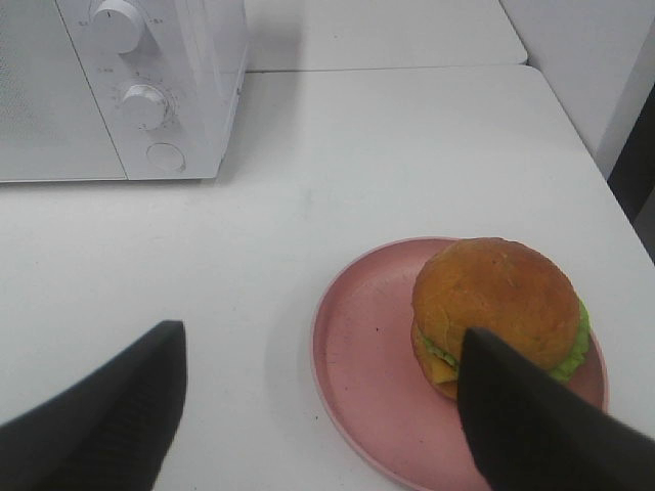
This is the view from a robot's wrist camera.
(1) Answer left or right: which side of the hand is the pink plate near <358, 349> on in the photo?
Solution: right
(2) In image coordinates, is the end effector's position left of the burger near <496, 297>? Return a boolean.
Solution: true
